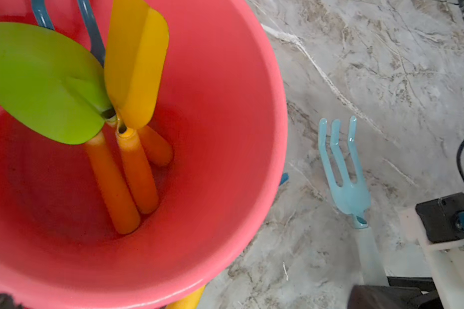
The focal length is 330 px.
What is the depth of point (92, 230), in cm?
31.1
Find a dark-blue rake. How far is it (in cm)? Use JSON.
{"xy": [86, 8], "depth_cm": 23.8}
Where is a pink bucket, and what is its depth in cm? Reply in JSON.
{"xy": [209, 118], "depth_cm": 28.0}
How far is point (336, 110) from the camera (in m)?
0.46
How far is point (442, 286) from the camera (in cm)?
25.7
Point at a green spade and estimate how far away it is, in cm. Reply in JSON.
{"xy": [34, 82], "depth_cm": 20.6}
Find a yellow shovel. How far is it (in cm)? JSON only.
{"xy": [136, 55], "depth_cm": 20.7}
